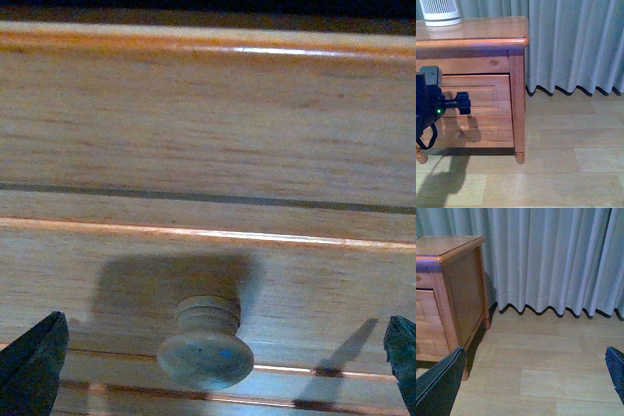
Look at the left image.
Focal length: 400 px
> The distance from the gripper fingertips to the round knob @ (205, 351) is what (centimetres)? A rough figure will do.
1
